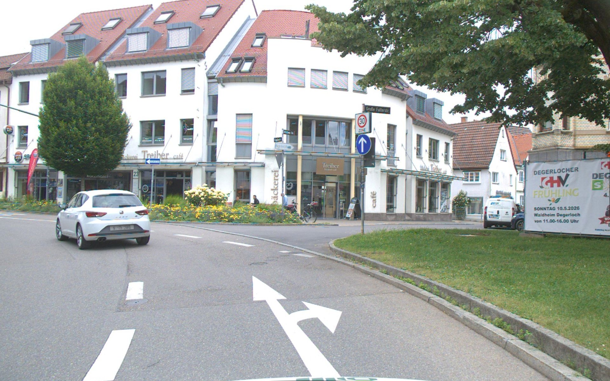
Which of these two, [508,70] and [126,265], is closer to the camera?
[126,265]

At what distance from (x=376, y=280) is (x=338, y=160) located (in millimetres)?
24192

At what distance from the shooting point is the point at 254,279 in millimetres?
8691

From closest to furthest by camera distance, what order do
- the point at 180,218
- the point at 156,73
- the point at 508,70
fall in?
the point at 508,70, the point at 180,218, the point at 156,73

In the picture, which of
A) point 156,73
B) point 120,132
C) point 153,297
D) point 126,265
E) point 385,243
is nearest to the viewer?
point 153,297

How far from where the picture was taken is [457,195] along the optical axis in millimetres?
50413

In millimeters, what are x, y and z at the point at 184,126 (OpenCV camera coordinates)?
(-8281, -3846, 33843)

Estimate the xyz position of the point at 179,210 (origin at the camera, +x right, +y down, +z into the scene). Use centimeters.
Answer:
(-586, 98, 2310)

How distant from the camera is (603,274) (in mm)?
7537

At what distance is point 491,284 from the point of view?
6.83m

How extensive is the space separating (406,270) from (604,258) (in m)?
3.94

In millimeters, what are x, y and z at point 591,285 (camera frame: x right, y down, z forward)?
(3667, 1221, 6679)

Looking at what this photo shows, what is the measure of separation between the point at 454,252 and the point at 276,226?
12.6 m

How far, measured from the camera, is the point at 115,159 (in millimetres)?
30865

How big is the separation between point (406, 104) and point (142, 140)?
61.6 ft

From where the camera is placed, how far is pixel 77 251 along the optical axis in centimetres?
1281

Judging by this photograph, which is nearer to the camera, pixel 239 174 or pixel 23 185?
pixel 239 174

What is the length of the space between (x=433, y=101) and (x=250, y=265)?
34576 mm

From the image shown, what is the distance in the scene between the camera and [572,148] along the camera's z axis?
25.6 metres

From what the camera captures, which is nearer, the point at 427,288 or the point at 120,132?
the point at 427,288

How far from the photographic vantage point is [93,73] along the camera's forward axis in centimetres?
3088

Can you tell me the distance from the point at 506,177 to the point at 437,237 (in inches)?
1596

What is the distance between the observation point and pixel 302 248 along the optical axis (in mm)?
13051
